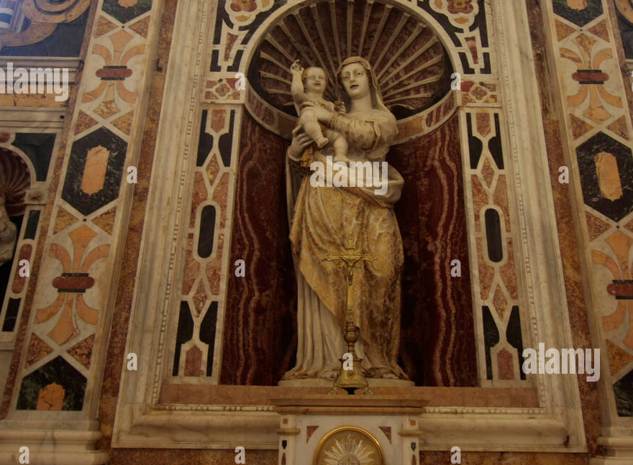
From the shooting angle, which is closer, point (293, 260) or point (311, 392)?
point (311, 392)

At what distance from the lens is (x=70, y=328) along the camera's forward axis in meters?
4.95

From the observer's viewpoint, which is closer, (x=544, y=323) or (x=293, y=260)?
(x=544, y=323)

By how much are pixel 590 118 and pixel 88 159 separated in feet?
14.2

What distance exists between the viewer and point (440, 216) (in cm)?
585

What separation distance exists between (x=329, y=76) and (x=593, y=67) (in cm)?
271

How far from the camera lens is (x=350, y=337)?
4418 mm

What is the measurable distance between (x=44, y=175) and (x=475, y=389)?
13.7 feet

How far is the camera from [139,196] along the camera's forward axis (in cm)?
545

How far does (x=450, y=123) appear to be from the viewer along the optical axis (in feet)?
19.8

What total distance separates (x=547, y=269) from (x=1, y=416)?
4.36 meters

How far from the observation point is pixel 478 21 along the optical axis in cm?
615

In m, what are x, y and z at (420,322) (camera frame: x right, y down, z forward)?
(0.97, 0.84, 5.94)

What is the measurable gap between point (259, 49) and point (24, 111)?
7.47 feet

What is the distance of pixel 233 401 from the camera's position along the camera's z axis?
488 centimetres

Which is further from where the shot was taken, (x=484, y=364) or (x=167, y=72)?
(x=167, y=72)

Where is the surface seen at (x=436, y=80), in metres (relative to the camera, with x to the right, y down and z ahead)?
(1.22, -1.54, 6.34)

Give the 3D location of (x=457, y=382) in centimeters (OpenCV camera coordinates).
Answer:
(119, 126, 534)

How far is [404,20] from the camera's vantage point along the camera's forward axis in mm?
6438

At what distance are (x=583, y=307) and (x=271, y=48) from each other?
12.8 ft

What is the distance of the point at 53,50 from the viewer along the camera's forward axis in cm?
636
